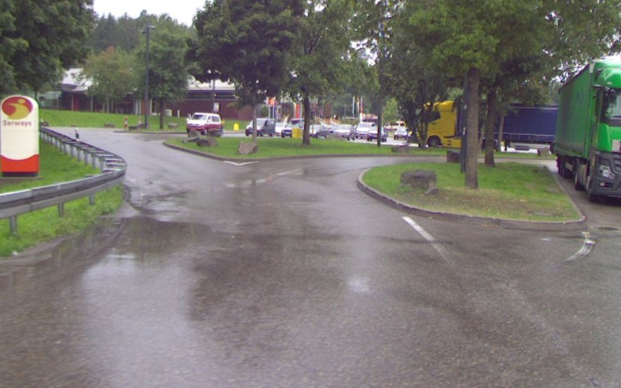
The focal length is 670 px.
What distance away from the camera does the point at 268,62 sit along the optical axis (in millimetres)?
34874

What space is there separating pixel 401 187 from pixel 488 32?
5127 mm

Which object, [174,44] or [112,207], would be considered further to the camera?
[174,44]

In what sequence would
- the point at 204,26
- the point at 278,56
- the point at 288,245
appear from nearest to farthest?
the point at 288,245, the point at 204,26, the point at 278,56

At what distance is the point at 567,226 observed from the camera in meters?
13.3

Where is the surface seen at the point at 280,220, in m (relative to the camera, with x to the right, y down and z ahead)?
(-0.56, 0.47, 12.59)

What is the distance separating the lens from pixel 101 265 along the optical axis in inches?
312

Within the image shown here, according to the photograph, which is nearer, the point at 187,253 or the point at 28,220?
the point at 187,253

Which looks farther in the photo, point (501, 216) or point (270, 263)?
point (501, 216)

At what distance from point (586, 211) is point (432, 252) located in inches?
310

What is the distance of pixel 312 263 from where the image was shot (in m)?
8.45

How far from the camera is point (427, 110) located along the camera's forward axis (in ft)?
166

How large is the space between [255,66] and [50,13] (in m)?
13.4

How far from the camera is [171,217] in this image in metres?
12.2

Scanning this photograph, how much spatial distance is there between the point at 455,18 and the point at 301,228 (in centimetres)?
675

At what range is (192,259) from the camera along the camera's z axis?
8.35 metres

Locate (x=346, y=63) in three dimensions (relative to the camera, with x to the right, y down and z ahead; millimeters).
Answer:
(2315, -8250, 44000)

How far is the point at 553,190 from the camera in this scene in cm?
1889

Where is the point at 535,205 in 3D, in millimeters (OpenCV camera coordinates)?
(5015, 226, 15454)

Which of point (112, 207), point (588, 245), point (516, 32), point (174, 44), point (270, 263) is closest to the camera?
point (270, 263)

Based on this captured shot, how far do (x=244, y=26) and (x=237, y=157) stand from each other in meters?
7.56

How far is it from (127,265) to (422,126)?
150ft

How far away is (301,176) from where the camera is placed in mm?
21917
